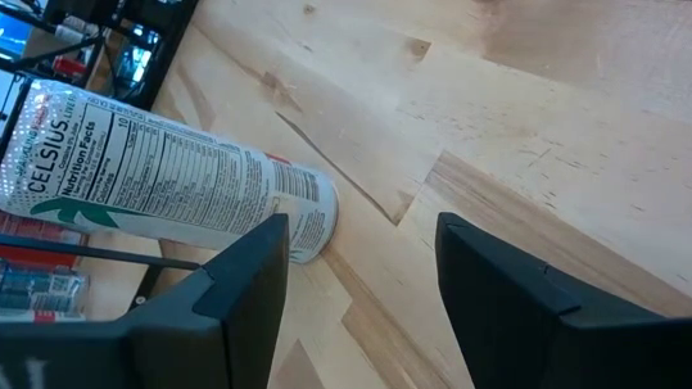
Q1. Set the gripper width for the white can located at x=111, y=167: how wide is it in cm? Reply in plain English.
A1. About 5.2 cm, judging by the image.

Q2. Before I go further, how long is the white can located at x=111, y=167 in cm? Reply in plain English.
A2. Approximately 15.2 cm.

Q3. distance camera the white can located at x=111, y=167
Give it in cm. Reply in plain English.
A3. Somewhere near 16.6 cm.

